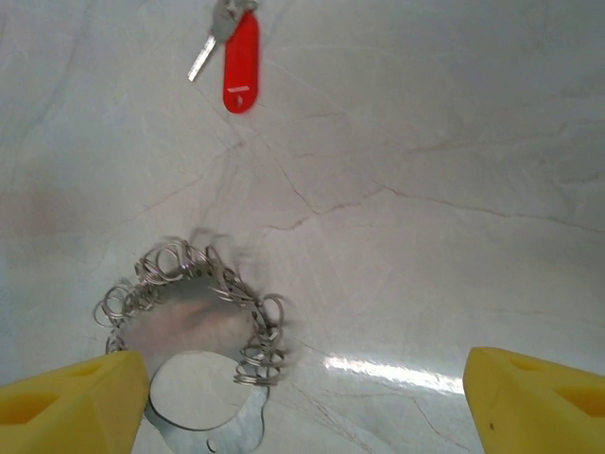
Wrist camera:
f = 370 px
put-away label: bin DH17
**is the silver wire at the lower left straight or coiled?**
coiled into loops

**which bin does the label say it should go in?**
it should go in bin DH17.

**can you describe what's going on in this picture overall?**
a pale, marble-look surface with thin brownish veins fills most of the view, with a key and a red tag near the top. toward the lower left there's a tangle of loopy silver wire and a shiny grey piece with a big rounded opening. two yellow gripper fingers poke in at the bottom corners.

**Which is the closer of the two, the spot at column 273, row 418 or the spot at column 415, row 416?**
The spot at column 415, row 416

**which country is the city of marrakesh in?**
marrakesh is in morocco.

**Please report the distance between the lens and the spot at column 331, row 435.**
18 centimeters

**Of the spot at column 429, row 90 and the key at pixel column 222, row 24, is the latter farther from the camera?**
Yes

